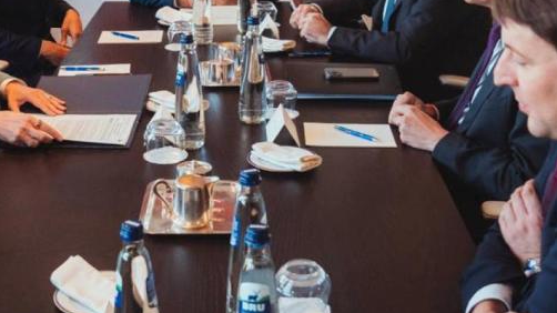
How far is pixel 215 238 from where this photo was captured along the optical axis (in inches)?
68.2

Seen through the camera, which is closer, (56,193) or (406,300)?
(406,300)

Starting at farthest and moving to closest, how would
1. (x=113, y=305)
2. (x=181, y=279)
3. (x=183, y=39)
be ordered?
1. (x=183, y=39)
2. (x=181, y=279)
3. (x=113, y=305)

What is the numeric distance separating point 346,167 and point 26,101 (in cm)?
105

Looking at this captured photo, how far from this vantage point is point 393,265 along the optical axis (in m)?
1.66

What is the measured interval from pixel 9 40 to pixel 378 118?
1676mm

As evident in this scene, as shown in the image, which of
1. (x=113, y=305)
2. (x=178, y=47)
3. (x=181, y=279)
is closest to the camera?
(x=113, y=305)

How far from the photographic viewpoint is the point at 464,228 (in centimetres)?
183

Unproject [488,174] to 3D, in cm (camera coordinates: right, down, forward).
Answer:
(47, 4, 213)

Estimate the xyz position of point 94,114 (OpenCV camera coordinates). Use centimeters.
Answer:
(-47, -11, 241)

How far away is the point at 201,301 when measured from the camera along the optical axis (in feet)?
4.96

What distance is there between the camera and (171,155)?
212 cm

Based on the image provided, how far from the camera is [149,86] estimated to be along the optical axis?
2.68 meters

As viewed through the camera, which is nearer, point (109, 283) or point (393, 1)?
point (109, 283)

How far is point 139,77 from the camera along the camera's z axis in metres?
2.76

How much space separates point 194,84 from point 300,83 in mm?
596

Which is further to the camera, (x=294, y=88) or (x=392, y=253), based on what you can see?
(x=294, y=88)

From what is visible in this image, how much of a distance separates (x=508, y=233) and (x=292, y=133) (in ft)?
2.28

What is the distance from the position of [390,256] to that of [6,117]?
1027 mm

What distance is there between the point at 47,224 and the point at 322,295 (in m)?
0.57

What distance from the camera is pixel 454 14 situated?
3189 millimetres

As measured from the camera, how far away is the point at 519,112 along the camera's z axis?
7.15 ft

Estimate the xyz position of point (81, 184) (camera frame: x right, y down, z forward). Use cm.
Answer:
(-42, 6, 197)
